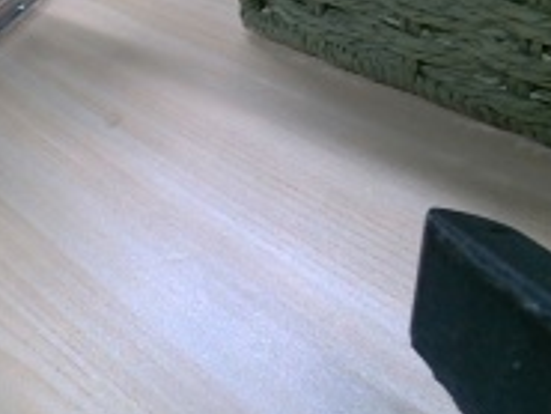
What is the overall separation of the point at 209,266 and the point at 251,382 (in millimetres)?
32

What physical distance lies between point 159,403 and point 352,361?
0.04 metres

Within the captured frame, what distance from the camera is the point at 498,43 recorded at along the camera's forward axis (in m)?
0.15

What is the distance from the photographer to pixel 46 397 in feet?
0.48

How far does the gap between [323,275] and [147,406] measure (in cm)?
5.1

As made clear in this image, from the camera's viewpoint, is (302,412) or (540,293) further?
(302,412)

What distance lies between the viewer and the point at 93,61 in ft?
0.71

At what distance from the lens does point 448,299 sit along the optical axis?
0.10m

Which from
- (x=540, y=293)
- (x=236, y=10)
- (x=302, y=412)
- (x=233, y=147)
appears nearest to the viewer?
(x=540, y=293)

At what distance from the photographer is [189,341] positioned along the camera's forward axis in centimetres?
15.2

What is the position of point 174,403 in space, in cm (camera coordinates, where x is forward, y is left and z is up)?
(14.3, 2.3, -4.4)

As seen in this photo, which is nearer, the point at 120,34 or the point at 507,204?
the point at 507,204

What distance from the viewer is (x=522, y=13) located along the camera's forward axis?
0.480 ft

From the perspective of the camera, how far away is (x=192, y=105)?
0.644 feet

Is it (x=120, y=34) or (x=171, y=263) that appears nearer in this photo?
(x=171, y=263)

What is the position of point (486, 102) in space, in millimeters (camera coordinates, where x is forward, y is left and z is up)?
(168, -49, 25)

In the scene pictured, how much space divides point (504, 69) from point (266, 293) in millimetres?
74

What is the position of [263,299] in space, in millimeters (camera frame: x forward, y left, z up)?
(155, 3, -22)

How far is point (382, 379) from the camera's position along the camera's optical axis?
141mm

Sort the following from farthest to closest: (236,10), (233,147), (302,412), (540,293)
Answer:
(236,10) > (233,147) > (302,412) > (540,293)

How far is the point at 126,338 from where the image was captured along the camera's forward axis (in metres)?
0.15

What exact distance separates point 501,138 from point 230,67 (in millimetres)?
80
